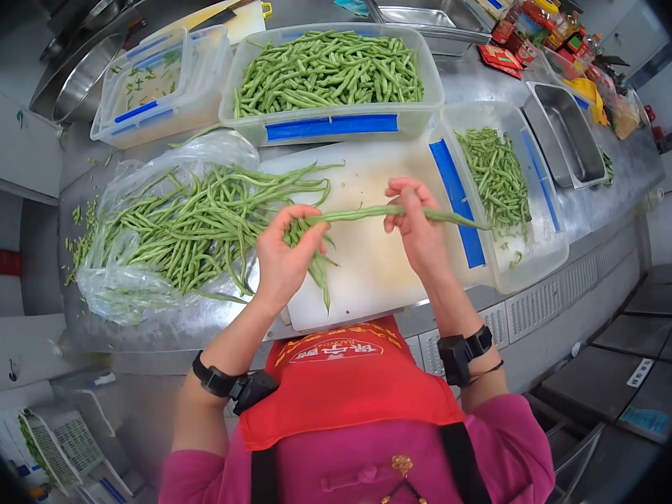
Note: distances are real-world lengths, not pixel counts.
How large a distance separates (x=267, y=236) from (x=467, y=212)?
34.0 centimetres

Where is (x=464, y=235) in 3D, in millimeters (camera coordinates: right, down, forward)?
(225, -27, 410)

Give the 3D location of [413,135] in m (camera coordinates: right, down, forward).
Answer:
(0.160, -0.234, 0.469)

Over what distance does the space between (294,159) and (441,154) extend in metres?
0.29

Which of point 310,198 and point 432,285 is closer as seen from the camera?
point 432,285

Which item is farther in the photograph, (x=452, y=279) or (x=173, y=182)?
(x=173, y=182)

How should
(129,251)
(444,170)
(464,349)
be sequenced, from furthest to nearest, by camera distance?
(129,251) → (444,170) → (464,349)

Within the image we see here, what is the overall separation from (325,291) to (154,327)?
0.44 metres

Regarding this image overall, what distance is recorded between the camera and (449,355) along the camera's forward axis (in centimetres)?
28.7

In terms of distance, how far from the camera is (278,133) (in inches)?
16.57

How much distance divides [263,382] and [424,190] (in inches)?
12.28

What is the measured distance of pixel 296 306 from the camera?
48.7 centimetres

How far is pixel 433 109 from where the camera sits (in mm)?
378

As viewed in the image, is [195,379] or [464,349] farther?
[464,349]

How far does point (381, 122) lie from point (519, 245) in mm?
414

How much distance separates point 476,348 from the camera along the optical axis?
0.30 metres

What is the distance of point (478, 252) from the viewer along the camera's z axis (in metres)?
0.40

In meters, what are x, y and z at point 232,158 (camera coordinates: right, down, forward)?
(-0.197, -0.176, 0.443)

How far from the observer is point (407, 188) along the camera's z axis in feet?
0.92

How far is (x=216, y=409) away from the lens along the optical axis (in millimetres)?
277

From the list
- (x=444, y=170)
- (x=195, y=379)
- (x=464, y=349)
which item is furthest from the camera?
(x=444, y=170)

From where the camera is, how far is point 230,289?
500 millimetres

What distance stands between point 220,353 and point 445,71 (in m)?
0.83
